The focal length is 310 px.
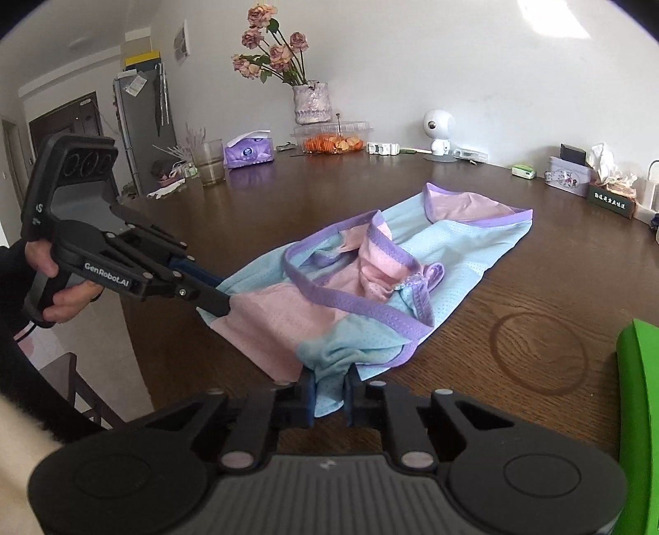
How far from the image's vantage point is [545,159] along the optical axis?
0.53m

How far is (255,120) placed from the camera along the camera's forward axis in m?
1.43

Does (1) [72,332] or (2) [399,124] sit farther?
(1) [72,332]

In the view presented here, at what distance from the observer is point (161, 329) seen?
0.24 metres

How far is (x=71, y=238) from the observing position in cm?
15.5

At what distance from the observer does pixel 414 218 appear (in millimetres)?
348

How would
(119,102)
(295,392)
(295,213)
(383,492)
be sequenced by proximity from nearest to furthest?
(383,492)
(295,392)
(295,213)
(119,102)

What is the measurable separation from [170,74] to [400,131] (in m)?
2.75

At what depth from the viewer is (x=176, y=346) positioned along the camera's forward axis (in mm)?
218

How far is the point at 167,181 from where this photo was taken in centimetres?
235.2

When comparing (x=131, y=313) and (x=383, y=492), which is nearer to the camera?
(x=383, y=492)

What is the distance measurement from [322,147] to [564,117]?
675mm

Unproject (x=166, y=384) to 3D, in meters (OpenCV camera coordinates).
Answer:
(-0.113, 0.060, 0.185)

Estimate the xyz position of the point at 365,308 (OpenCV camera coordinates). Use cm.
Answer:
(2.0, 0.6, 17.6)

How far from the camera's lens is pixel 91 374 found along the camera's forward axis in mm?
1262

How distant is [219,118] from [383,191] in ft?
5.98

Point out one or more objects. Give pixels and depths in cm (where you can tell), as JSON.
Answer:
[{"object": "garment", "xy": [371, 280]}, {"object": "fruit box", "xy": [334, 138], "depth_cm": 84.0}, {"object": "glass", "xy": [212, 163]}]

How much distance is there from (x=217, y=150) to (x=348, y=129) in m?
0.39
